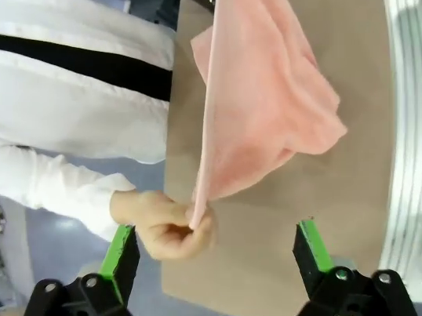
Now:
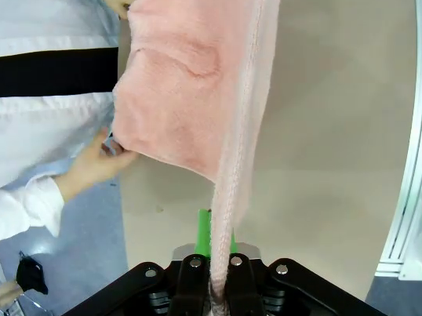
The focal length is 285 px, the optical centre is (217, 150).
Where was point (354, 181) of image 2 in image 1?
[348, 197]
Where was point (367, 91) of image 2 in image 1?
[354, 124]
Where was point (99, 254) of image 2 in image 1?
[135, 290]
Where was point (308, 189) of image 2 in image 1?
[310, 204]
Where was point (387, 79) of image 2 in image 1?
[370, 114]
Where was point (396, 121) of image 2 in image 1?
[379, 147]
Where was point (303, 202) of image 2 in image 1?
[306, 215]
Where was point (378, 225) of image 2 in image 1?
[371, 236]
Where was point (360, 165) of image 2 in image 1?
[351, 183]
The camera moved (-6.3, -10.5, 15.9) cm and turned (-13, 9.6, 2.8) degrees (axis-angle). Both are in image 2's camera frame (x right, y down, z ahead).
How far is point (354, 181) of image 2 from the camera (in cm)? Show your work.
Same point in image 1: (348, 197)
Lens distortion: too large to triangulate
Depth: about 49.0 cm
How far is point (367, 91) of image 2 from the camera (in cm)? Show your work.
Same point in image 1: (354, 124)
Lens distortion: too large to triangulate
Depth: about 45.1 cm
